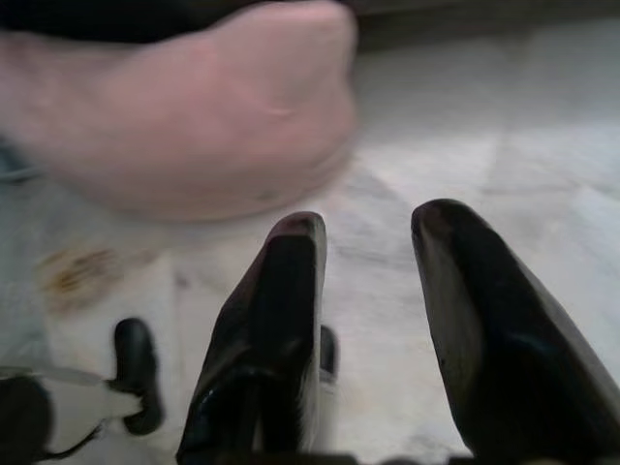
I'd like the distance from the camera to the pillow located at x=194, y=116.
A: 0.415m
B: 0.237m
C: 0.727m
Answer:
A: 0.415m
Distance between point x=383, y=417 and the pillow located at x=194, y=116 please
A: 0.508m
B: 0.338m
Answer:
A: 0.508m
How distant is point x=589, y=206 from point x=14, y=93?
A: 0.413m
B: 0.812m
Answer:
B: 0.812m
